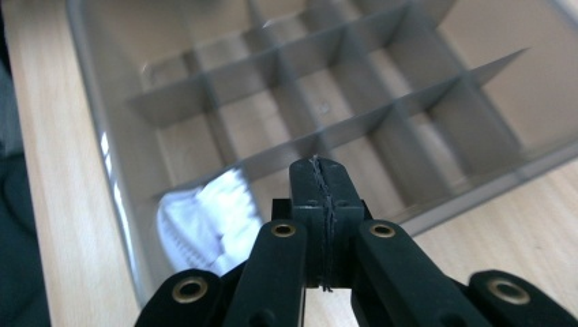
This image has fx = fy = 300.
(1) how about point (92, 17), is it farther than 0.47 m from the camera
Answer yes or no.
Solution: no
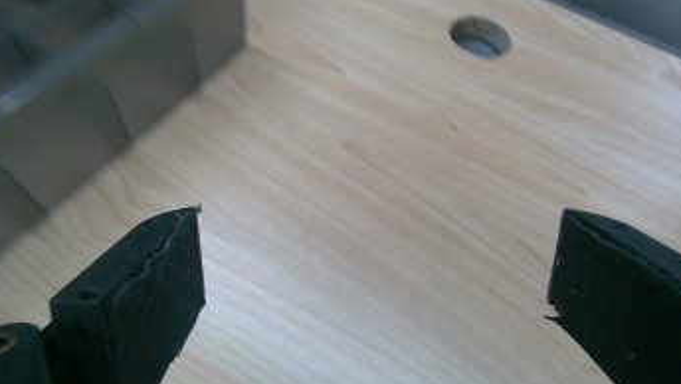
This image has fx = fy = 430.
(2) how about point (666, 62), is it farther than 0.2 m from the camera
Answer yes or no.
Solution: yes
